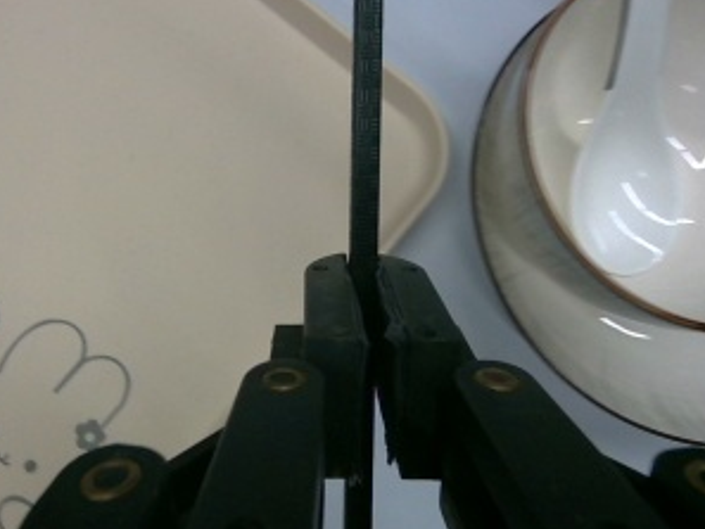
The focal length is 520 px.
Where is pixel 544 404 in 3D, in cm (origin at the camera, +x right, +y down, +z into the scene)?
(2.4, 1.8, 6.7)

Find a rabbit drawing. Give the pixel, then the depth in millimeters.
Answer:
[15,430], 185 millimeters

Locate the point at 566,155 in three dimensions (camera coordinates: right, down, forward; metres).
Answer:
(0.076, -0.039, 0.189)

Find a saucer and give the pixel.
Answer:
[573, 364]

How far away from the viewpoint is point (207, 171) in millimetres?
206

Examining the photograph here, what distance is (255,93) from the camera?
0.212 metres

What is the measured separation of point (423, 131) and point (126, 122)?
122 mm

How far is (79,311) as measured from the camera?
19.4 centimetres

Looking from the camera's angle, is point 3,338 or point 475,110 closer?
point 3,338

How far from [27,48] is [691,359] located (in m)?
0.299

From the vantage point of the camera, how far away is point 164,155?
0.673 feet

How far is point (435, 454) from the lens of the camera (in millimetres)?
78

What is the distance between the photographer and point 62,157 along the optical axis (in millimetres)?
200

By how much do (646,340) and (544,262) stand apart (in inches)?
3.05

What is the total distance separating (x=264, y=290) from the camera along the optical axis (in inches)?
7.99

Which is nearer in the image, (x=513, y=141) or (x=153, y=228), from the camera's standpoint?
(x=513, y=141)

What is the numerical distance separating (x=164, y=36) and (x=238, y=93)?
4.0cm

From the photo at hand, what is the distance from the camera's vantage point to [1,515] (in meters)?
0.180

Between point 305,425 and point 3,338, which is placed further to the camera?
point 3,338

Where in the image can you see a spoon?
(634,186)
